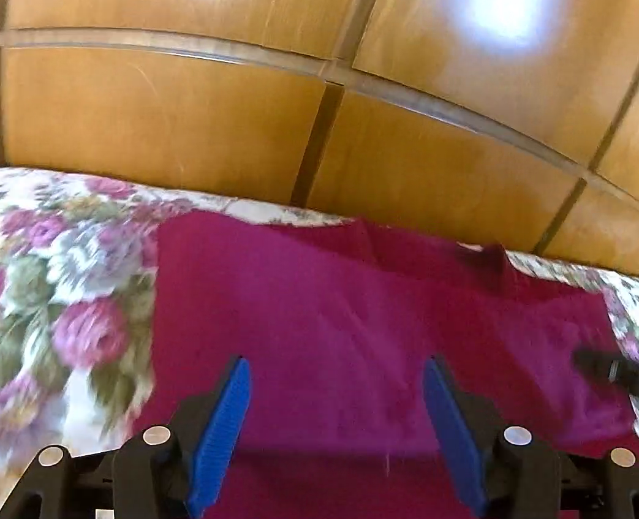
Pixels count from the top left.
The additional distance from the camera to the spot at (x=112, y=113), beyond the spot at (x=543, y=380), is 98 mm.
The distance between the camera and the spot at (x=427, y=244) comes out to 343 mm.
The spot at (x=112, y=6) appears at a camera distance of 261 mm.
